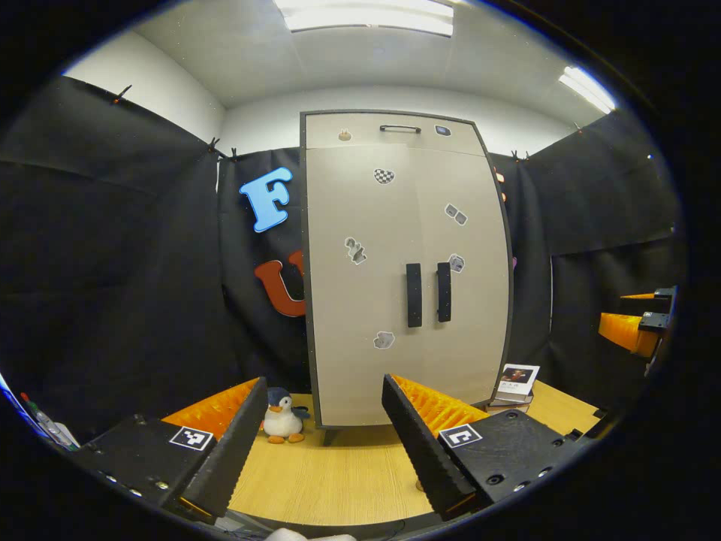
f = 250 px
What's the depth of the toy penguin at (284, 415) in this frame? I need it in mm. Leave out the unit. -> 599
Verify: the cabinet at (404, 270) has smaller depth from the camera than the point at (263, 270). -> yes
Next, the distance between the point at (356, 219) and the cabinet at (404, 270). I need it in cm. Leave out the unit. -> 15.2
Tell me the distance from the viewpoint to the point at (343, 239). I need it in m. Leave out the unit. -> 0.481
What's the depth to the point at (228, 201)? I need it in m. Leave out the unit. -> 0.955
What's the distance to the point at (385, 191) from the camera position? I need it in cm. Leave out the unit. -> 49.1
